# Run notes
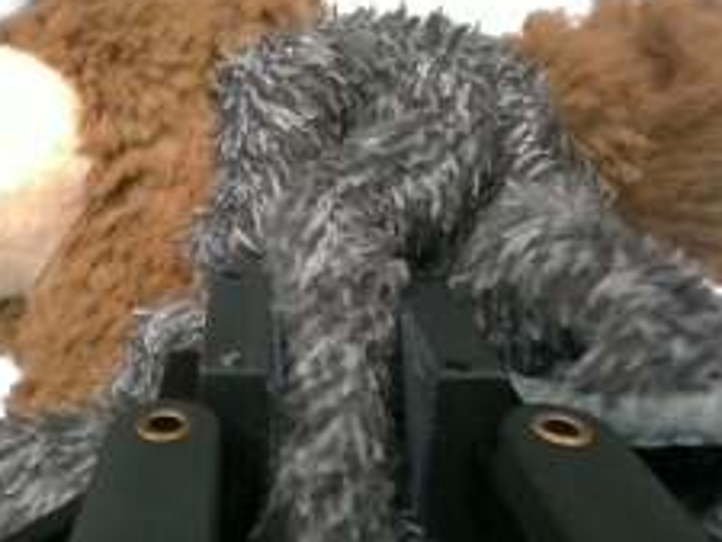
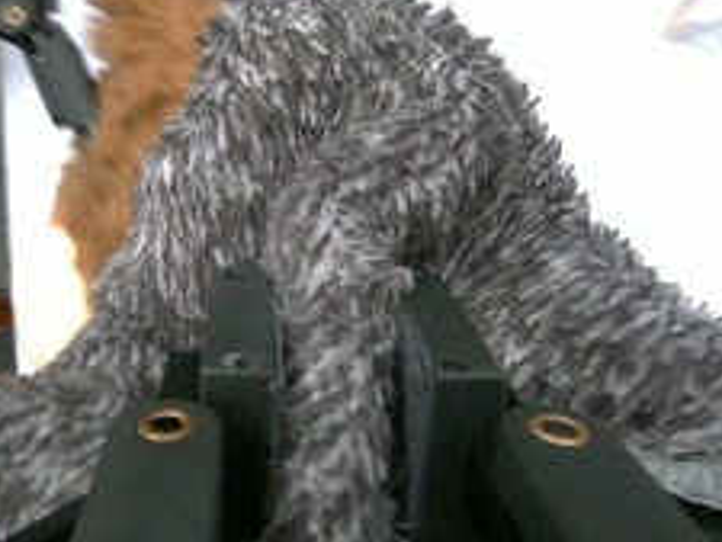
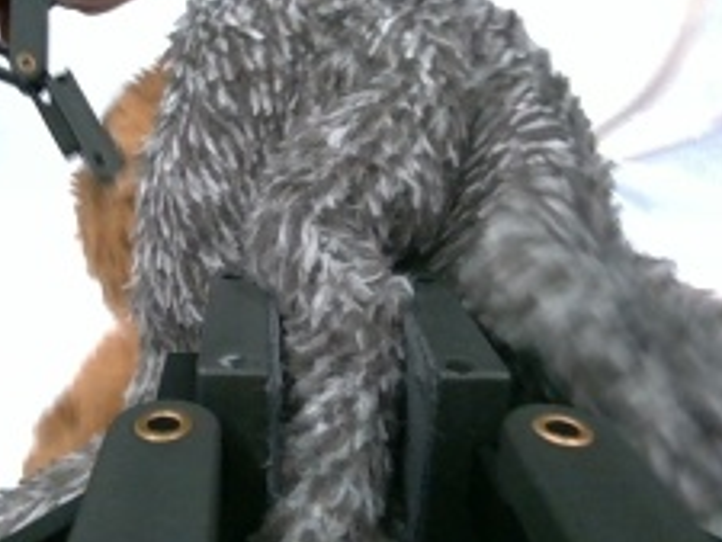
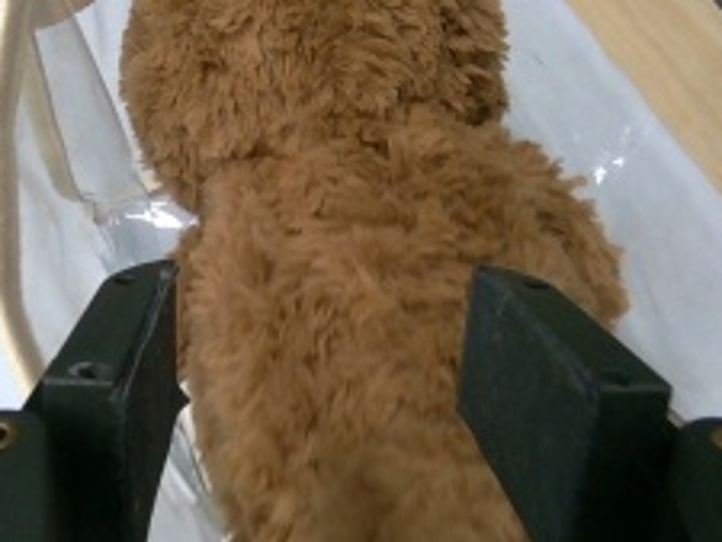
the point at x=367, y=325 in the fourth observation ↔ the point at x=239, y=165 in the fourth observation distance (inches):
2.8
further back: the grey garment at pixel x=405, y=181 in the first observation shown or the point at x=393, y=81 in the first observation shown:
point at x=393, y=81 in the first observation shown
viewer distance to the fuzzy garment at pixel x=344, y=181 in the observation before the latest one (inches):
4.0
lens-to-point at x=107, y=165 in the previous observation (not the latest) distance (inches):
8.0
